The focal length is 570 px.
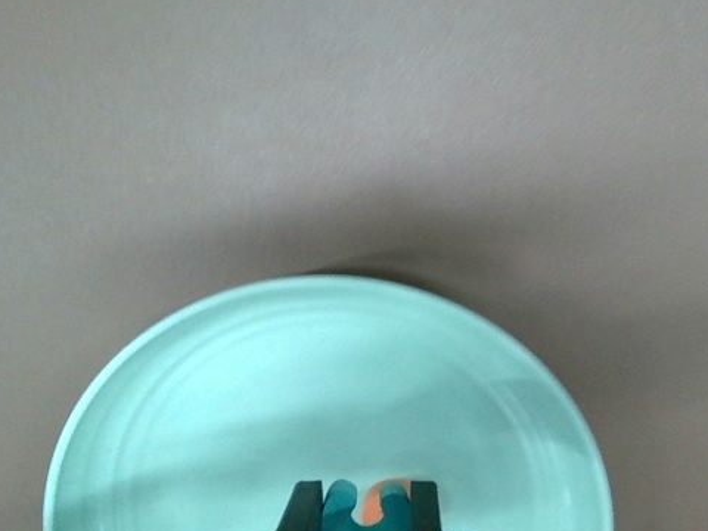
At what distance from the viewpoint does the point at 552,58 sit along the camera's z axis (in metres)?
0.190

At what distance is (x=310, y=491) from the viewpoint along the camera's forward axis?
15.1 cm

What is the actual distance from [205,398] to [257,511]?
48 mm

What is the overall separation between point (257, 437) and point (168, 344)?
48 millimetres

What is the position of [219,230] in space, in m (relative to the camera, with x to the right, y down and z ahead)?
(-0.047, -0.012, 0.204)

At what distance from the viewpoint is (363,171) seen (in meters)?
0.198

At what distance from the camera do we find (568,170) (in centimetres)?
19.5

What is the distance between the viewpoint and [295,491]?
151mm

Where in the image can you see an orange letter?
[372,508]

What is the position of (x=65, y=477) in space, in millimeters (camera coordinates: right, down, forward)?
(-98, 72, 198)

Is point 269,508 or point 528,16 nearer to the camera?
point 528,16

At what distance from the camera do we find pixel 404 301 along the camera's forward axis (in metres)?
0.180

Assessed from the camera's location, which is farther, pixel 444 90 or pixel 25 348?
pixel 25 348

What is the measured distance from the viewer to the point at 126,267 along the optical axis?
0.208 m

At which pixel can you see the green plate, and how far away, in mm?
(219, 410), 206 mm

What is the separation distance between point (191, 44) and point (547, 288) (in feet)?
0.482

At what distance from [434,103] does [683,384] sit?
140mm

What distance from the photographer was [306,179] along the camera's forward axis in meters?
0.200
